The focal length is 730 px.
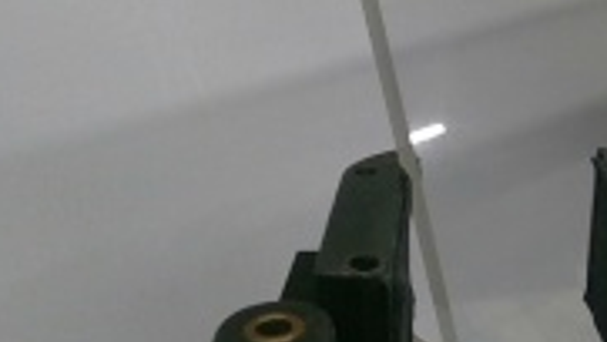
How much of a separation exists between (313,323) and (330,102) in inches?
5.72

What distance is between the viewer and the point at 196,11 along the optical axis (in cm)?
23.5

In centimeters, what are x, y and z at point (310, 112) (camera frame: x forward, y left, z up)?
(21.0, -0.3, 1.7)

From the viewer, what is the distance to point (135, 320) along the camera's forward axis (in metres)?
0.167

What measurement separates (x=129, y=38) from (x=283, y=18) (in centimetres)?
4.7

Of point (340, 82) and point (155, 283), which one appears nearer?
point (155, 283)

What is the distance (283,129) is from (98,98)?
5.0cm

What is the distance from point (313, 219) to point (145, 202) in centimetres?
4.1

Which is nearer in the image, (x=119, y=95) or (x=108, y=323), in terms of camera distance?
(x=108, y=323)

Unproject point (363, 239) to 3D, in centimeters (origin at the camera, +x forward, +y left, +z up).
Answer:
(8.3, -0.7, -0.8)

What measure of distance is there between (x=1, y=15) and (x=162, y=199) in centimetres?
8.4

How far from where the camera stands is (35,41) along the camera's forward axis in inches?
8.76

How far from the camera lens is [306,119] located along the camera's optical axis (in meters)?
0.208

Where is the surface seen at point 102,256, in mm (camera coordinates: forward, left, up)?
(178, 45, -20)

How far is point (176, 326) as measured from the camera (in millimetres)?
167

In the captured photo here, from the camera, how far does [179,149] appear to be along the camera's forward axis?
0.199 metres

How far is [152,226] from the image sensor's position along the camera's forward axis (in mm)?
183

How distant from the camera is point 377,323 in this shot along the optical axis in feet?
0.249

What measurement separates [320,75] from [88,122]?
6.5 cm

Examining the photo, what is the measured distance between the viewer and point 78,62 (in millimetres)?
218
